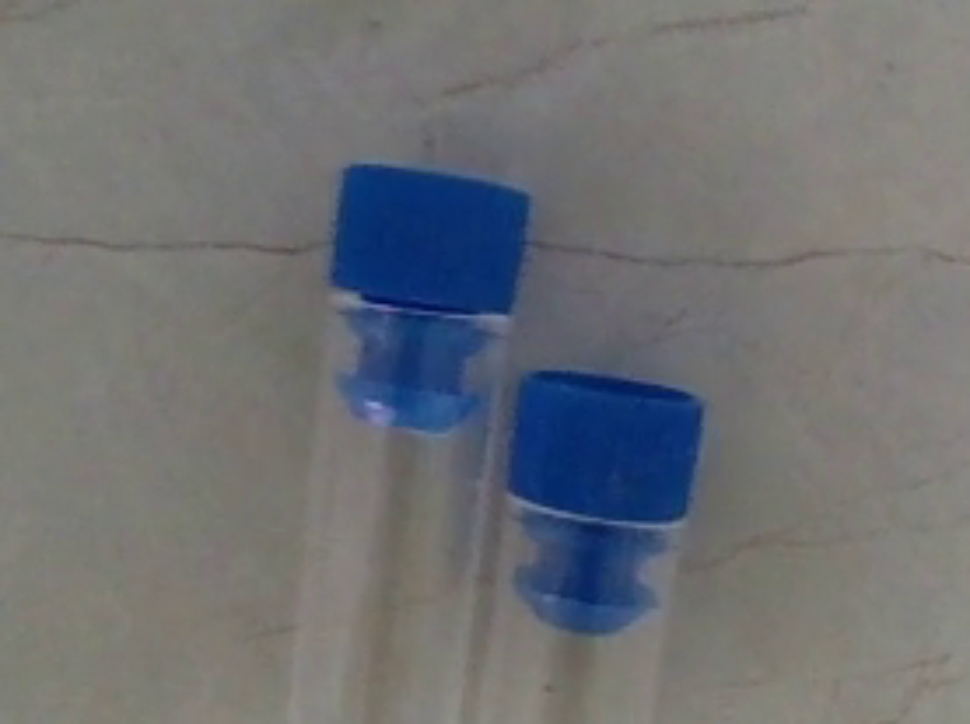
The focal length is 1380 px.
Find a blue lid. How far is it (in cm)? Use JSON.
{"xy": [421, 239], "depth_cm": 10.8}
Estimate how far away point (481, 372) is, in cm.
11.4
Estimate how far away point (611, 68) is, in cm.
11.6
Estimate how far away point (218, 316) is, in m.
0.122
